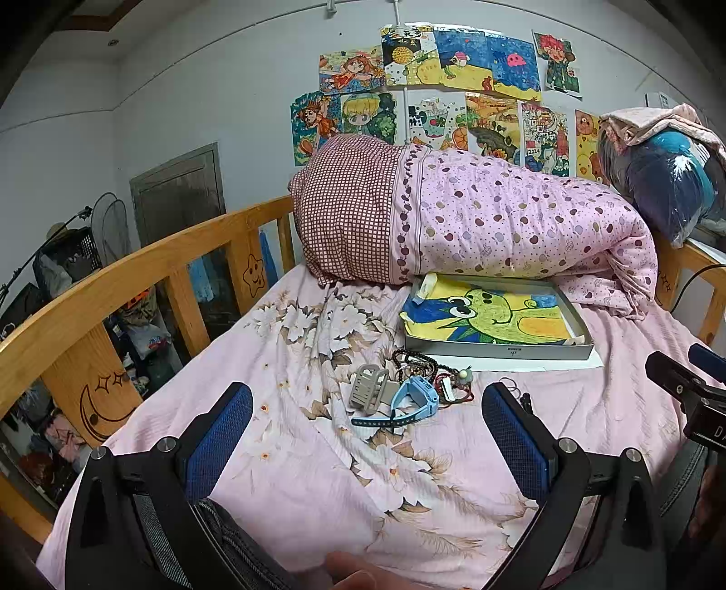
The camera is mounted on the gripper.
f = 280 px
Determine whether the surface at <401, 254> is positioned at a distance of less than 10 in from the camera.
no
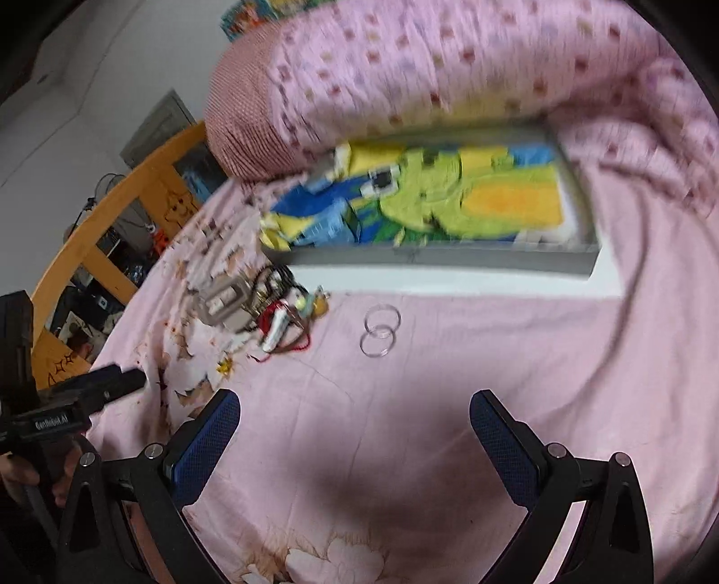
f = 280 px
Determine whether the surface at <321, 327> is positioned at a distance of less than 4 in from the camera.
no
